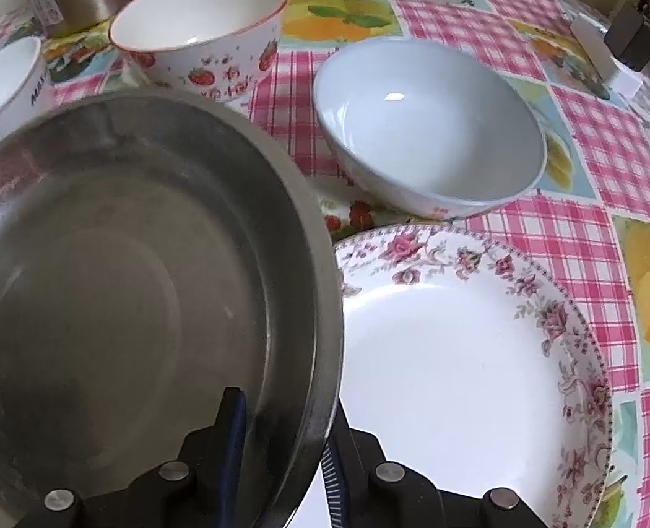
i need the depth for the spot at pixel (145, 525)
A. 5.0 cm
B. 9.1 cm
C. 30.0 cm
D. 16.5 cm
A
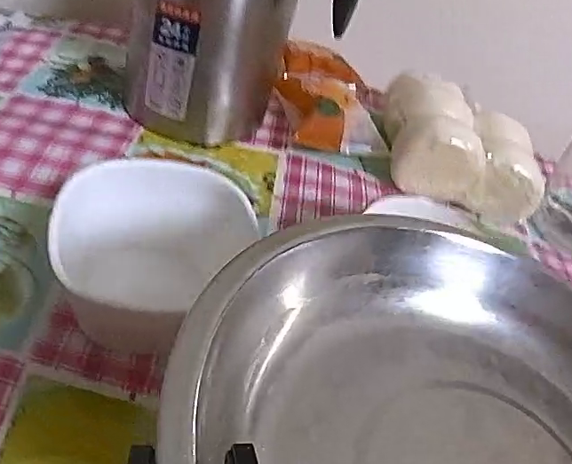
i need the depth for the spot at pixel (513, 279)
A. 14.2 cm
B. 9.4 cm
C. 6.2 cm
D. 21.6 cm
D
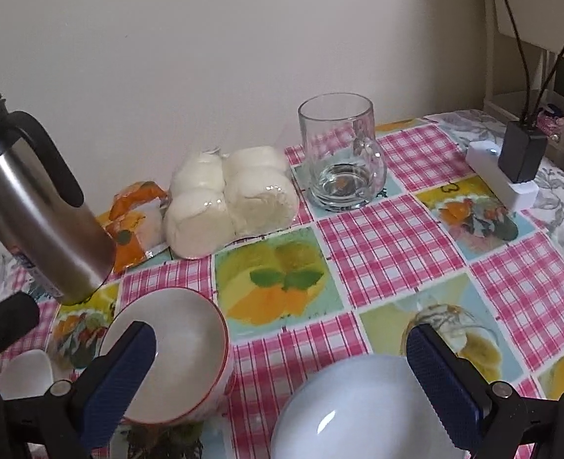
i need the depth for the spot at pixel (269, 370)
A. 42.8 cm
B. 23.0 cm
B
